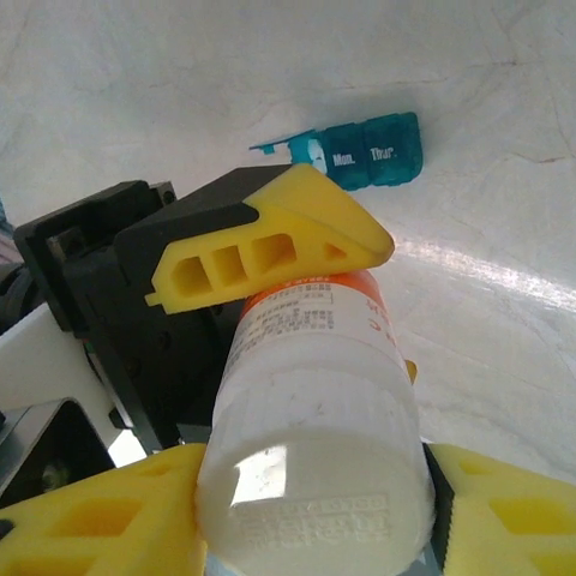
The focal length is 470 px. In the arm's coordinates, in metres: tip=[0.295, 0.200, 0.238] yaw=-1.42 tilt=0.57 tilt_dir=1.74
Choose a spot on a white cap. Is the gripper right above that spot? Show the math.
White cap: at (312, 481)
Going straight down, the gripper lands at: (313, 467)
Error right in the image ~ 0.007 m
Error up in the image ~ 0.014 m (measured in the arm's xy plane; from this camera angle, the point appears below the landing spot)
Image right, in the arm's axes = (cos(yaw), sin(yaw)) = (cos(-1.42), sin(-1.42)) = (0.150, -0.989)
Image up, in the arm's axes = (-sin(yaw), cos(yaw)) = (0.989, 0.150)
Move = error right * image right + error up * image up = 0.007 * (0.150, -0.989) + 0.014 * (0.989, 0.150) = (0.015, -0.005) m
Goal = tip + move = (0.295, 0.200) + (0.015, -0.005) = (0.310, 0.195) m
Length of the move = sqrt(0.015**2 + (-0.005)**2) = 0.016 m
Lined up (within 0.02 m)? 0.016 < 0.02, so yes
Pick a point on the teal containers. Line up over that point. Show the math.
Teal containers: at (366, 157)
Going straight down, the gripper lands at: (313, 467)
Error right in the image ~ -0.092 m (measured in the arm's xy plane; from this camera angle, the point appears right of the landing spot)
Error up in the image ~ 0.016 m
Image right, in the arm's axes = (cos(yaw), sin(yaw)) = (cos(-1.42), sin(-1.42)) = (0.150, -0.989)
Image up, in the arm's axes = (-sin(yaw), cos(yaw)) = (0.989, 0.150)
Move = error right * image right + error up * image up = -0.092 * (0.150, -0.989) + 0.016 * (0.989, 0.150) = (0.002, 0.093) m
Goal = tip + move = (0.295, 0.200) + (0.002, 0.093) = (0.297, 0.293) m
Length of the move = sqrt(0.002**2 + 0.093**2) = 0.093 m
Lined up to begin with (within 0.02 m)? 0.093 >= 0.02, so no
